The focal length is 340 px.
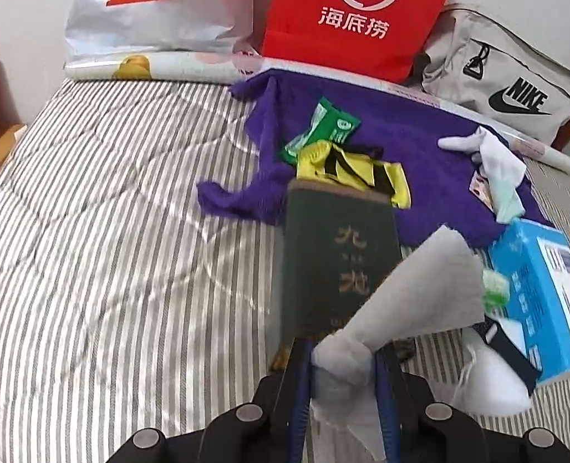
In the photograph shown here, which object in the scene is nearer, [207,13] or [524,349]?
[524,349]

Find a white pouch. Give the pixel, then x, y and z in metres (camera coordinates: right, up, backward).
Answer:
(492, 375), at (0.149, -0.105, -0.199)

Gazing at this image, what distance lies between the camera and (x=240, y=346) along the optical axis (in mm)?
218

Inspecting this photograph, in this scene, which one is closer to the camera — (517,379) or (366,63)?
(517,379)

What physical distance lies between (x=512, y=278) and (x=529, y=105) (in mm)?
365

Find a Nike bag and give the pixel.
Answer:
(508, 92)

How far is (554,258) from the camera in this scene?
0.25 meters

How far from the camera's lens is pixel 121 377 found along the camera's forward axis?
18.8cm

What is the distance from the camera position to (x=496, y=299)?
0.740 feet

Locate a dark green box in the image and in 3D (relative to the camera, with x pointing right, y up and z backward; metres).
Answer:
[339,275], at (0.031, -0.025, -0.189)

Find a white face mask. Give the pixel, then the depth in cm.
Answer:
[420, 298], 10.4 cm

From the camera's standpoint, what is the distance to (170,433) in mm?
174

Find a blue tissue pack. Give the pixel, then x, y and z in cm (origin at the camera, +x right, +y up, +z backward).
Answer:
(547,298), at (21.9, -5.3, -22.1)

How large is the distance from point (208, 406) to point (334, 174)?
20.4 centimetres

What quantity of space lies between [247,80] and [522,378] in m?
0.40

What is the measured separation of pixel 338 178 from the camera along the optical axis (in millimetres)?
281

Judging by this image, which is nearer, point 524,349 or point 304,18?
point 524,349

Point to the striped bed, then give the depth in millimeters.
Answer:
(98, 275), 227 millimeters

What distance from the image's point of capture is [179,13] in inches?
12.70

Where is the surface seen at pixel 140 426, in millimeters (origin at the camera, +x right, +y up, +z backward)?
(-95, -116, -173)

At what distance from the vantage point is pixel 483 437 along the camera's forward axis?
0.06m

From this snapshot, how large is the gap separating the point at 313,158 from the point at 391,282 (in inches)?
7.38

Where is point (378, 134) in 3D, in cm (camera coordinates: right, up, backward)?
(10.9, 11.9, -39.0)
